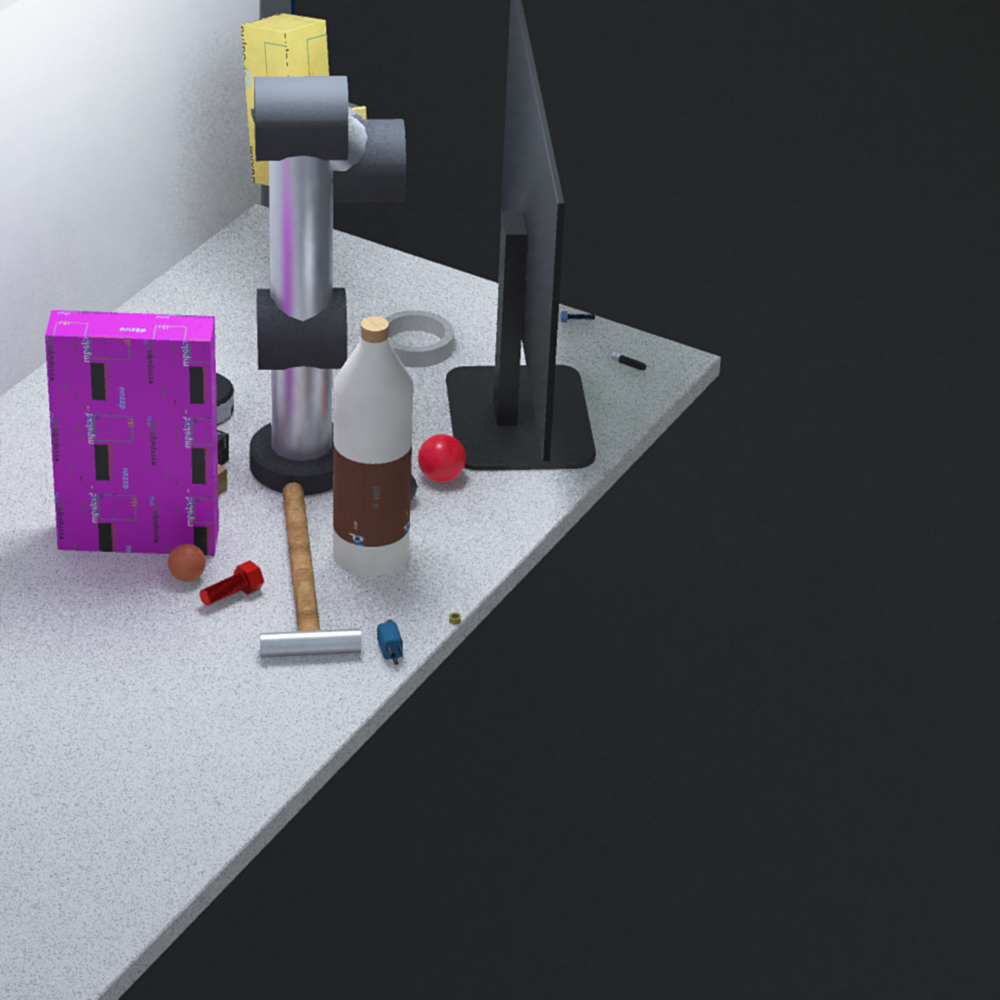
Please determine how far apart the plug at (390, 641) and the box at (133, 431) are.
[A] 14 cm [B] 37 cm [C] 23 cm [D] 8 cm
B

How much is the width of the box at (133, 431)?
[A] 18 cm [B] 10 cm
A

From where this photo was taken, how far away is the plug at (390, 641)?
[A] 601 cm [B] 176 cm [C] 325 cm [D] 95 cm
C

